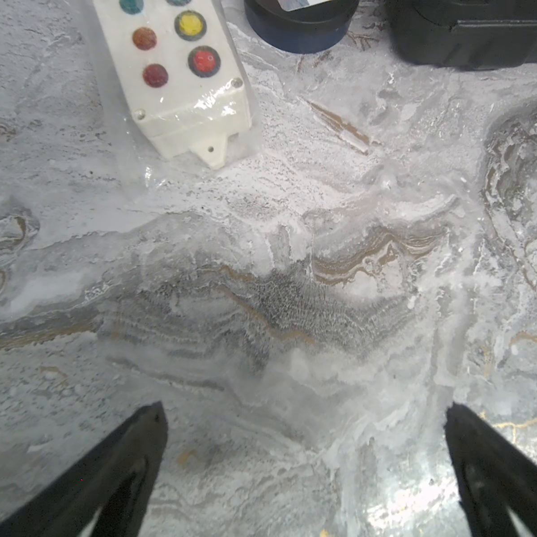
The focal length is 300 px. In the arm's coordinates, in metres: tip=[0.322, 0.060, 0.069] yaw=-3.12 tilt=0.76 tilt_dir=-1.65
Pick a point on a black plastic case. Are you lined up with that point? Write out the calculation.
Black plastic case: pixel (468, 34)
Where the gripper would land if lowered vertically: (294, 394)
Error right in the picture ≈ 0.100 m
Error up in the picture ≈ 0.187 m
Picture right, in the arm's axes = (cos(yaw), sin(yaw)) = (cos(-3.12), sin(-3.12)) = (-1.000, -0.022)
Picture up, in the arm's axes = (-sin(yaw), cos(yaw)) = (0.022, -1.000)
Move = error right · picture right + error up · picture up = 0.100 · (-1.000, -0.022) + 0.187 · (0.022, -1.000) = (-0.096, -0.189) m
New position = tip + move = (0.322, 0.060) + (-0.096, -0.189) = (0.226, -0.129) m
Distance to move = √((-0.096)² + (-0.189)²) = 0.212 m
Lined up (within 0.02 m)? 0.212 ≥ 0.02, so no
